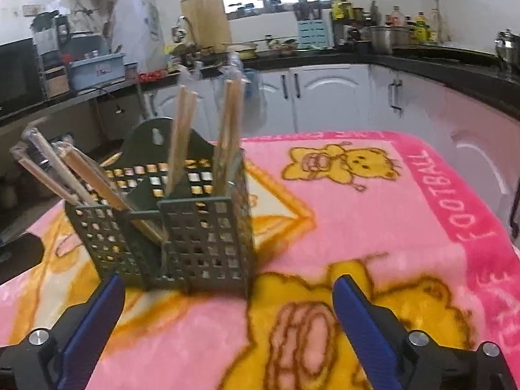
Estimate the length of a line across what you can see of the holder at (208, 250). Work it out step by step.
Physical size ≈ 17.3 cm
Opposite edges: (155, 287), (168, 118)
Size in the image = sqrt((168 - 155)^2 + (287 - 118)^2) = 169 px
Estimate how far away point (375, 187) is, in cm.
39.8
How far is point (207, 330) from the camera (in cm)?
23.6
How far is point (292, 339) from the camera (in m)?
0.212
